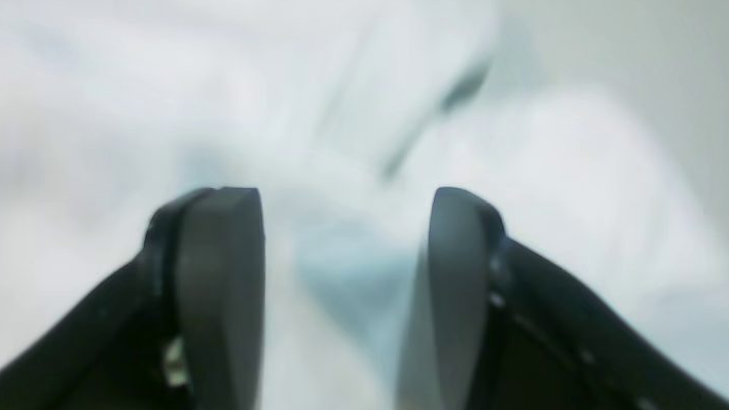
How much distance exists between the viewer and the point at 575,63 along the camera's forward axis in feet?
0.672

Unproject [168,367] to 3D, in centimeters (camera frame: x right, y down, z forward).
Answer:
(-3.1, 2.5, 8.7)

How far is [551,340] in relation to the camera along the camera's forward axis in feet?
0.235

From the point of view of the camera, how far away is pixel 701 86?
19.9cm

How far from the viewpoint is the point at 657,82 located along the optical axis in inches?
7.89

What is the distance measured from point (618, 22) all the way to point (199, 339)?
19.3 centimetres

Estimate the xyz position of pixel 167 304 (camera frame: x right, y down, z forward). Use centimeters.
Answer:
(-3.0, 1.5, 8.5)

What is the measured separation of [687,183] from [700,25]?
0.064 metres

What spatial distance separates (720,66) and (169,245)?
20.1 centimetres

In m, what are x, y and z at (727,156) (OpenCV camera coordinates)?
(0.122, -0.016, 0.189)

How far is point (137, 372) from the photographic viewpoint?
79mm

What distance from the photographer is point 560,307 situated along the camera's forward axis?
7.6 cm

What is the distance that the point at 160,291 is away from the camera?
0.275 feet

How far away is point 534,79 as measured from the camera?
0.664ft

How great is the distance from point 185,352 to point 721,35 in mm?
214

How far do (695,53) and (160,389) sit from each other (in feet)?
0.681

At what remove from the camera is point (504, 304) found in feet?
0.263
